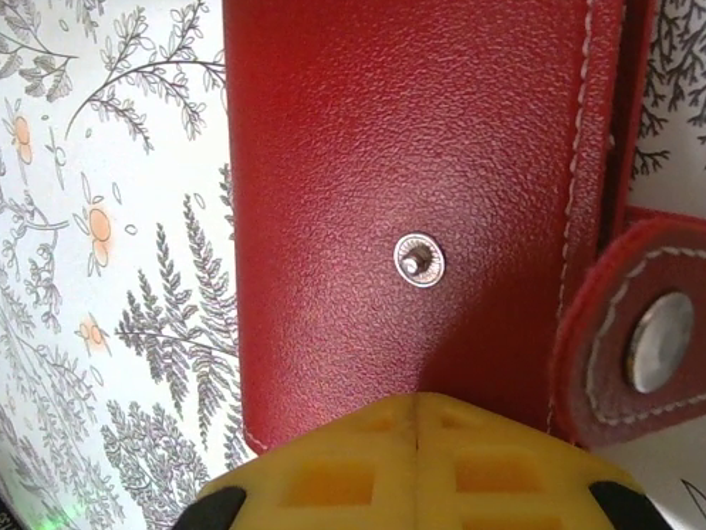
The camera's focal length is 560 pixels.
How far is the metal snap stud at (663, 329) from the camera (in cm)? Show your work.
True size: about 1.2 cm
Edges: (640, 390), (679, 292)
Size in pixels = sqrt((679 - 640)^2 + (390 - 292)^2) = 105 px
Depth = focal length * true size / size in pixels = 560 * 1.2 / 105 = 6.4 cm
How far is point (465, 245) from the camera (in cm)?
7.9
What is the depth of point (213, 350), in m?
0.154
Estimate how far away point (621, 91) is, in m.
0.072
